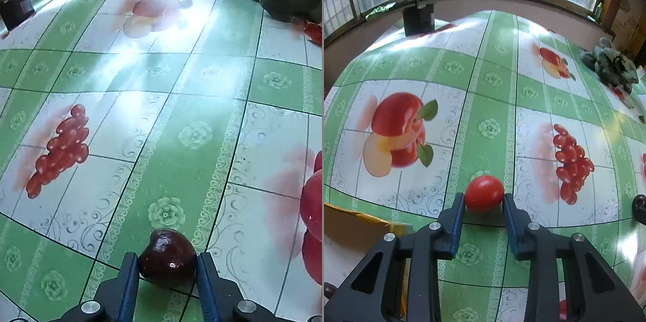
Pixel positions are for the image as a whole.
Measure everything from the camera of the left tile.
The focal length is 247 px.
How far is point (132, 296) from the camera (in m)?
0.093
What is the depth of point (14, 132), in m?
0.225
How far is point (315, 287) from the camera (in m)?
0.107
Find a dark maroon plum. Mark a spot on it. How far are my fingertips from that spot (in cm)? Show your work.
Where the fingertips would meet: pixel (164, 266), depth: about 12.9 cm
Dark maroon plum: pixel (168, 258), depth: about 11.2 cm
Forward = object depth - fingertip depth = 11.2 - 12.9 = -1.7 cm
Right of the fingertips: about 0.1 cm
Down from the fingertips: about -0.9 cm
Distance = sqrt(forward^2 + right^2 + down^2) = sqrt((-1.7)^2 + 0.1^2 + (-0.9)^2) = 1.9 cm
